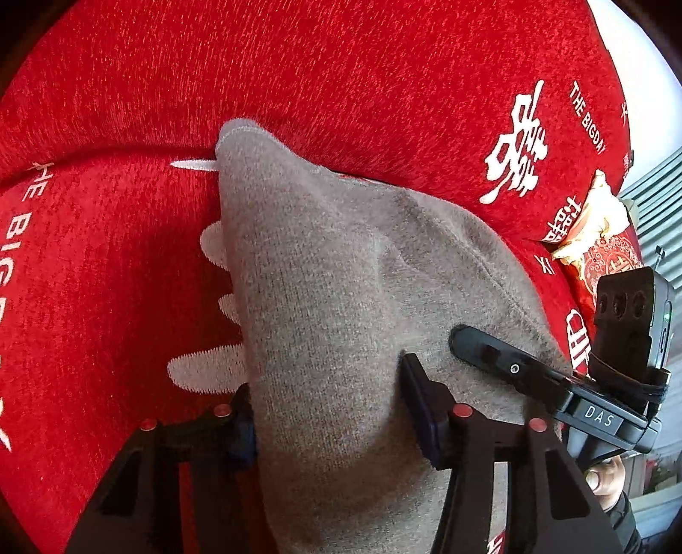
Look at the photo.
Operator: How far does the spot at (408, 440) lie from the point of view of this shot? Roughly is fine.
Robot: Roughly 8 cm
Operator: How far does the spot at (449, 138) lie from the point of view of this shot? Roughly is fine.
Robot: Roughly 22 cm
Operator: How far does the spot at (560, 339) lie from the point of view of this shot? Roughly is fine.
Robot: Roughly 37 cm
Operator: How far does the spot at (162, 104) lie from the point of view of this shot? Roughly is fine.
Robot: Roughly 12 cm
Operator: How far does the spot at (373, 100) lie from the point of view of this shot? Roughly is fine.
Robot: Roughly 17 cm
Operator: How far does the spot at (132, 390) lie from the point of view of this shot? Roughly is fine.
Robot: Roughly 9 cm
